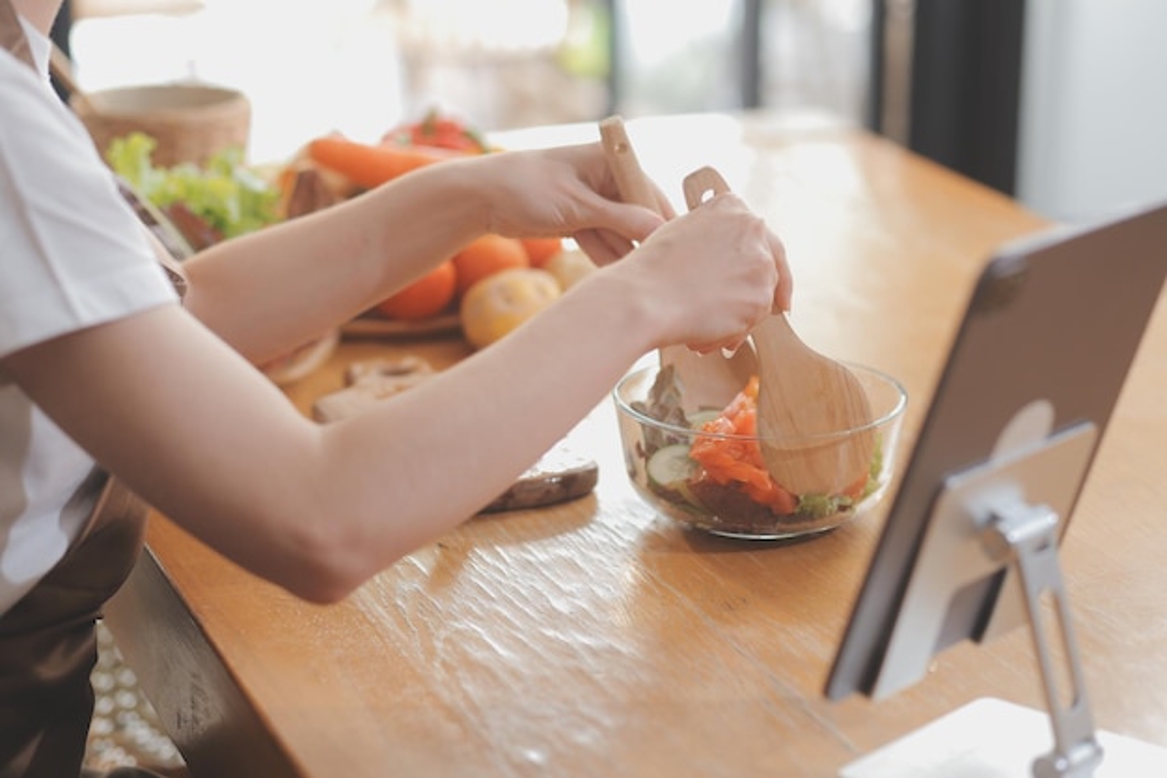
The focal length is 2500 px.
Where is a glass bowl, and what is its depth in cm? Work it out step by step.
Pixel: (737, 465)
Edge pixels: (625, 450), (890, 476)
Apparent size = sqrt((890 - 625)^2 + (476 - 450)^2) = 266 px
Actual size: about 17.4 cm
Distance = focal length * actual size / apparent size = 2500 * 17.4 / 266 = 163.5 cm
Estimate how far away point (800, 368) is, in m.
1.62
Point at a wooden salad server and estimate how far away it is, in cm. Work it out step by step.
Pixel: (800, 400)
Edge pixels: (700, 172), (841, 493)
Apparent size = sqrt((841 - 700)^2 + (493 - 172)^2) = 351 px
Actual size: about 22.7 cm
Distance = focal length * actual size / apparent size = 2500 * 22.7 / 351 = 161.7 cm
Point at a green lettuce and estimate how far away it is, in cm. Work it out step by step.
Pixel: (198, 185)
Edge pixels: (107, 153), (278, 213)
Apparent size = sqrt((278 - 107)^2 + (213 - 153)^2) = 181 px
Actual size: about 14.9 cm
Distance = focal length * actual size / apparent size = 2500 * 14.9 / 181 = 205.8 cm
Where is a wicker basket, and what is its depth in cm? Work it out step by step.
Pixel: (170, 118)
Edge pixels: (73, 109), (250, 125)
Apparent size = sqrt((250 - 73)^2 + (125 - 109)^2) = 178 px
Actual size: about 16.5 cm
Distance = focal length * actual size / apparent size = 2500 * 16.5 / 178 = 231.7 cm
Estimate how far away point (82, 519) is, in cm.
155.8
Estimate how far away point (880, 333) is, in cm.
198.4
